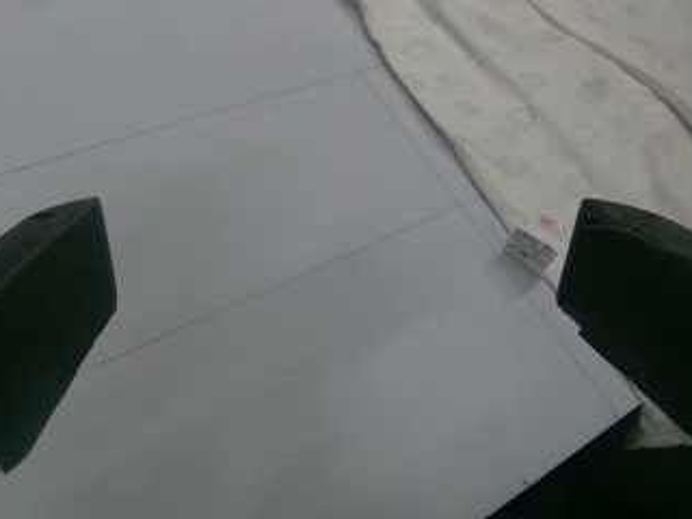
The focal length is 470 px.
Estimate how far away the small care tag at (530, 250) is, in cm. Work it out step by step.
Actual size ≈ 1.9 cm
Edges: (510, 235), (548, 264)
Size in the image = √((548 − 510)² + (264 − 235)²) = 48 px
Depth = focal length × actual size ÷ size in the image = 470 × 1.9 ÷ 48 = 18.6 cm
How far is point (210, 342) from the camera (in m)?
0.173
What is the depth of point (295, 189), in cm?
21.0
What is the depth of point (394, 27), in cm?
26.7
